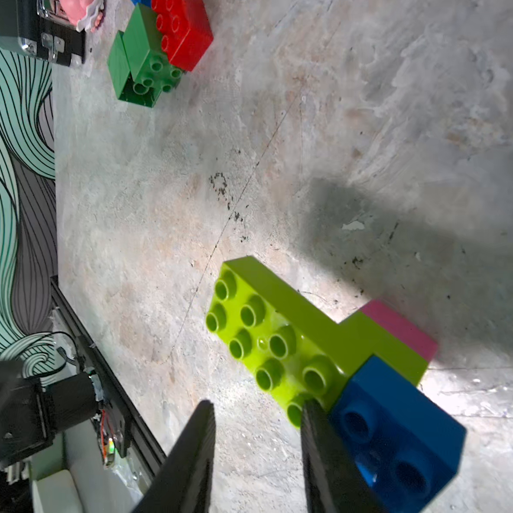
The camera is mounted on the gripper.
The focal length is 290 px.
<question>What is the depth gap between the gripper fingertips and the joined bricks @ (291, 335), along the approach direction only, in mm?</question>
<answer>12 millimetres or so.</answer>
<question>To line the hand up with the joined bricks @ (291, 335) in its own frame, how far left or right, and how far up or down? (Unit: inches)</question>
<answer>You'd move 0.5 inches right and 0.9 inches up.</answer>
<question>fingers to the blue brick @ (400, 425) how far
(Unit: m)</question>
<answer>approx 0.043 metres</answer>
